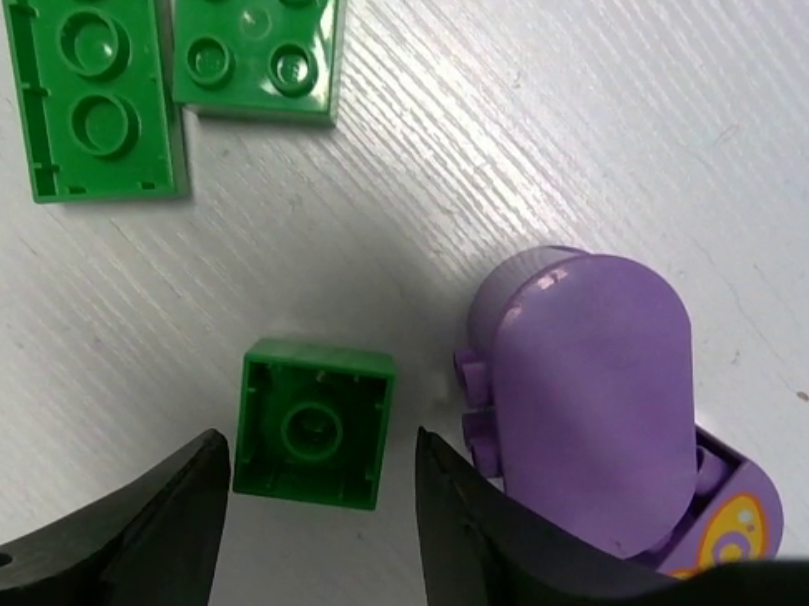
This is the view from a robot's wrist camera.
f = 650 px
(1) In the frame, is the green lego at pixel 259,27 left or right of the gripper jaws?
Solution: left
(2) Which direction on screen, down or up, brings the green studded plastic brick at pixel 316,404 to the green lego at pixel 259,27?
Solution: up
